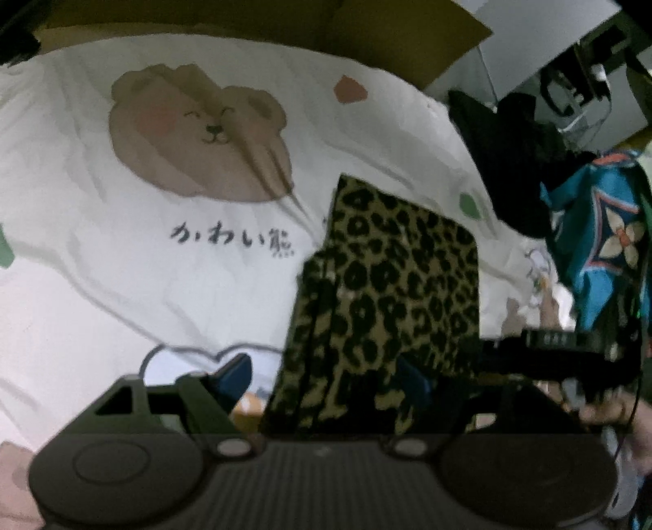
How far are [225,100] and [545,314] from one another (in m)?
0.539

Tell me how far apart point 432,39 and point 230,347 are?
0.537m

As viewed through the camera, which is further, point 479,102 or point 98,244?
point 479,102

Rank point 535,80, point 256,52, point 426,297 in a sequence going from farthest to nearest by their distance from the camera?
point 535,80 > point 256,52 > point 426,297

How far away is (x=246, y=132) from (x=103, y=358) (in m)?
0.209

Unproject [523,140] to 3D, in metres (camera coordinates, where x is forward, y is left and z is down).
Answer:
(0.532, -0.466, -0.347)

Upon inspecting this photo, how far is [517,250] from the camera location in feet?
1.298

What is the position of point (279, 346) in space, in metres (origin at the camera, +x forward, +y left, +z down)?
(0.209, 0.032, 0.041)

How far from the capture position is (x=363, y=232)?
235mm

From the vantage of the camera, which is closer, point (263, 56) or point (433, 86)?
point (263, 56)

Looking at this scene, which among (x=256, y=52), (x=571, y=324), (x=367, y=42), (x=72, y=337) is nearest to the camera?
(x=72, y=337)

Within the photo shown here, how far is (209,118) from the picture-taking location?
0.755ft

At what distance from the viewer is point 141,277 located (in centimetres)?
17.4

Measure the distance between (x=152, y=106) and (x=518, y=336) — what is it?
381 millimetres

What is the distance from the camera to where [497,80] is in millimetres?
451

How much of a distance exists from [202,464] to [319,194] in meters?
0.246

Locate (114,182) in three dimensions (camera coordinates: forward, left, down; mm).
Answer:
(178, 160, -80)

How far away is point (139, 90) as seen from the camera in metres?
0.210

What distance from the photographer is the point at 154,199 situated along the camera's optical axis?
7.51 inches

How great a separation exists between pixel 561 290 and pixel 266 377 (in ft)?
1.917

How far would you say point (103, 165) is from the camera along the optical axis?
0.575ft

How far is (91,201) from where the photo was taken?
16.6 centimetres

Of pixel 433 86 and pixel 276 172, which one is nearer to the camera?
pixel 276 172
